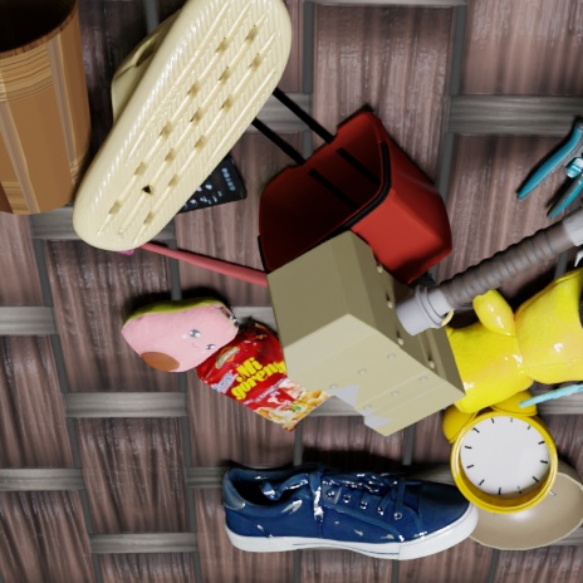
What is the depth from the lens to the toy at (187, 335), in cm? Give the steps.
Edge pixels: (122, 337), (238, 325)
Real size across the view ≈ 11.4 cm
Size in the image = √((238 - 122)² + (337 - 325)²) = 117 px
Focal length ≈ 1150 px
Depth = focal length × real size / size in the image = 1150 × 11.4 / 117 = 112.1 cm
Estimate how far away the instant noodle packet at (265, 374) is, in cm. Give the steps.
Edge pixels: (226, 344), (300, 422)
Real size across the view ≈ 11.1 cm
Size in the image = √((300 - 226)² + (422 - 344)²) = 108 px
Depth = focal length × real size / size in the image = 1150 × 11.1 / 108 = 118.2 cm
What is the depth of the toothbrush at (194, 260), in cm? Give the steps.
Edge pixels: (141, 246), (267, 280)
Real size across the view ≈ 12.4 cm
Size in the image = √((267 - 141)² + (280 - 246)²) = 131 px
Depth = focal length × real size / size in the image = 1150 × 12.4 / 131 = 108.9 cm
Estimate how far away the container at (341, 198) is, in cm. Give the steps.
Edge pixels: (258, 208), (447, 209)
Real size across the view ≈ 16.2 cm
Size in the image = √((447 - 258)² + (209 - 208)²) = 189 px
Depth = focal length × real size / size in the image = 1150 × 16.2 / 189 = 98.6 cm
